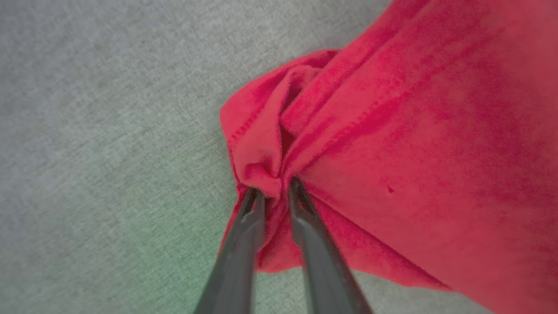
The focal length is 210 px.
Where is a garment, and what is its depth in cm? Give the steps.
Location: (392, 131)
Endpoints: (376, 21), (376, 274)
Span in the image = 274 - 21 = 253 px
Real span ≈ 11.6 cm
Depth = focal length · real span / span in the image = 210 · 11.6 / 253 = 9.6 cm
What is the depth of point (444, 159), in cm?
10.0
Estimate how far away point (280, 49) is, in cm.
9.4
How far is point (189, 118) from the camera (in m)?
0.09
